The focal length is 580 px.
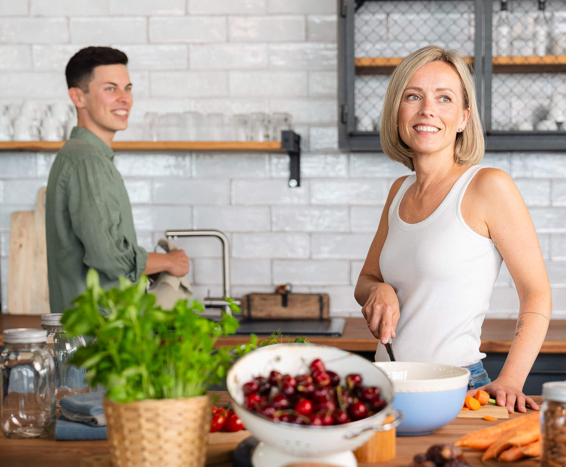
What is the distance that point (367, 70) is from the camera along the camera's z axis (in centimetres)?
272

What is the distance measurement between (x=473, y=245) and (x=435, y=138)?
0.33 m

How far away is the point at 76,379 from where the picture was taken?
1.31 meters

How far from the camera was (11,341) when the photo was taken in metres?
1.03

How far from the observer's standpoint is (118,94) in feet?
7.61

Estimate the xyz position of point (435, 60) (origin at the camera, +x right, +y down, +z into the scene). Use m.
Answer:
(0.43, -0.49, 1.65)

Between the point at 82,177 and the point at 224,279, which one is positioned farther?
the point at 224,279

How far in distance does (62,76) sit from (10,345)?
7.93 ft

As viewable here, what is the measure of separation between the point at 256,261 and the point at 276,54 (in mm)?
1084

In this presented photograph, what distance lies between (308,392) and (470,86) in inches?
46.5

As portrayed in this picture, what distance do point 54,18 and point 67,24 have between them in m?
0.07

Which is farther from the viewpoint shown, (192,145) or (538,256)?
(192,145)

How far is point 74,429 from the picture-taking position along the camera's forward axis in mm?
1044

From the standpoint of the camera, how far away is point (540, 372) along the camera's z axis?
90.7 inches

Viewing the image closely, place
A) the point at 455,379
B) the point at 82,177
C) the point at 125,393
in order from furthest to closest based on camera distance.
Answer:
1. the point at 82,177
2. the point at 455,379
3. the point at 125,393

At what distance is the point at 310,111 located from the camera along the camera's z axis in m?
3.02

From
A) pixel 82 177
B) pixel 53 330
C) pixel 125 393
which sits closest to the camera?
pixel 125 393

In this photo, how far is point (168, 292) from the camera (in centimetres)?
256

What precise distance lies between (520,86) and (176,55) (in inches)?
68.0

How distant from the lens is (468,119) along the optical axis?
1.69m

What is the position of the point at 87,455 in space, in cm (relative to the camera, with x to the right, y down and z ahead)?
(-33, 37, 98)

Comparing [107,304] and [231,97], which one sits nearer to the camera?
[107,304]

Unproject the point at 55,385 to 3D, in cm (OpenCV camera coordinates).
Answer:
(-46, 31, 118)
